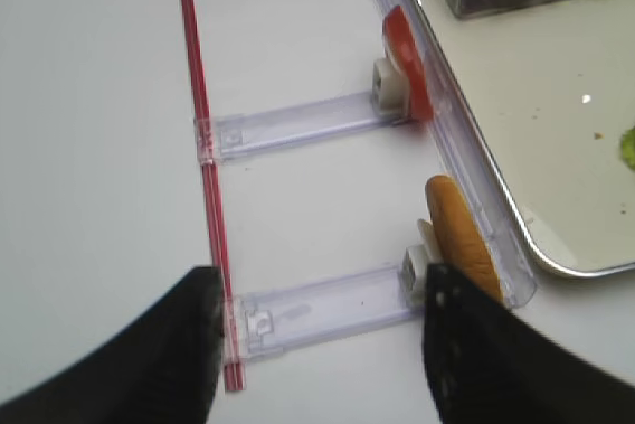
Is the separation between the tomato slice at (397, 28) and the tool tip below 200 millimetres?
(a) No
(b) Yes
(a)
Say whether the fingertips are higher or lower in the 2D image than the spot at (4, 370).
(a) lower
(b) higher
(b)
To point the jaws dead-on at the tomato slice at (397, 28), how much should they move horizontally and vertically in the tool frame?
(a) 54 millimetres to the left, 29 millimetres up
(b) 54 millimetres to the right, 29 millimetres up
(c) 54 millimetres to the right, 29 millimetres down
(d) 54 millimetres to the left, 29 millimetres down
(b)
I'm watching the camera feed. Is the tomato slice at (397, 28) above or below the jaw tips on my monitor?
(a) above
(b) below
(a)
